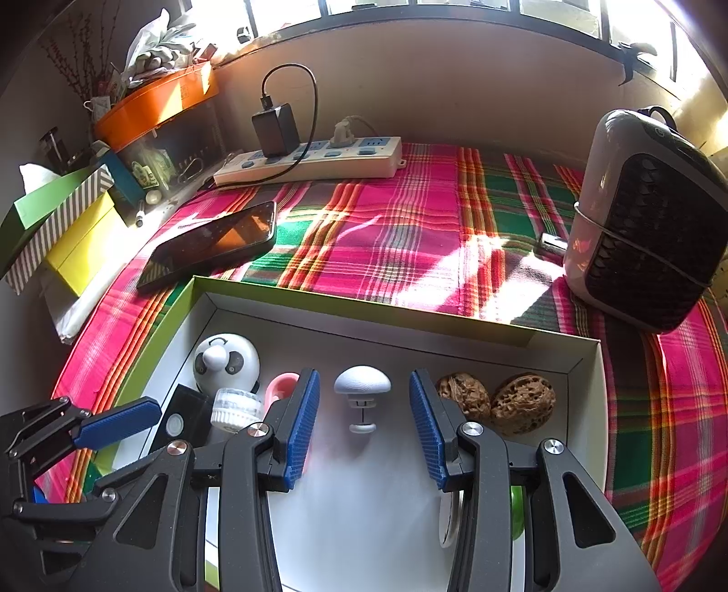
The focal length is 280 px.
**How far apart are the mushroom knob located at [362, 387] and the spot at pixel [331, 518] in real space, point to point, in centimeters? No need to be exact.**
7 centimetres

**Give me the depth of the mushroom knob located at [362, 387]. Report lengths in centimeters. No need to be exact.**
12 centimetres

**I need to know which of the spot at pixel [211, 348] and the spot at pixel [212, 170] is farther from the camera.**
the spot at pixel [212, 170]

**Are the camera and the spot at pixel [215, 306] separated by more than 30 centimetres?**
no

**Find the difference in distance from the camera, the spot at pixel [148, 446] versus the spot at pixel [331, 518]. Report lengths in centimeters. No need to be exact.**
2 centimetres

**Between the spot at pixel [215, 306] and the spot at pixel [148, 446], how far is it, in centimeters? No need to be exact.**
11 centimetres

